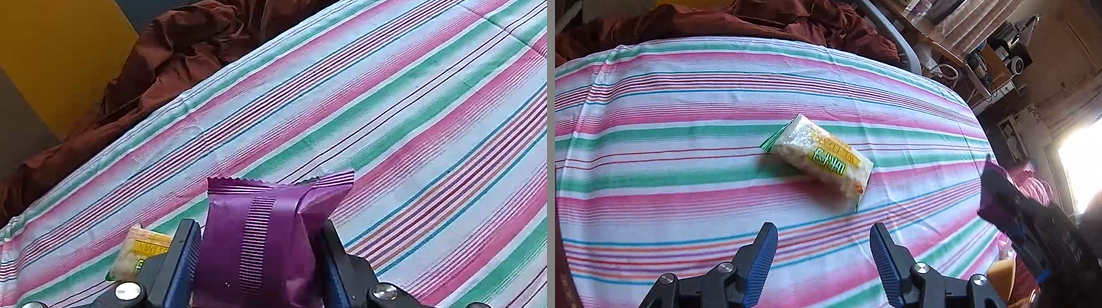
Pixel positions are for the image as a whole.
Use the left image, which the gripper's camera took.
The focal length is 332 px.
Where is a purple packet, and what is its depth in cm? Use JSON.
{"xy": [267, 249], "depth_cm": 8.9}
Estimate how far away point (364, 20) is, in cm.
35.2
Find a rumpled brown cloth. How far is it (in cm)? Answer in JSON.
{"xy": [192, 44], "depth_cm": 53.3}
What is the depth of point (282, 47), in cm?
37.8
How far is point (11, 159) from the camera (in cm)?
83.6
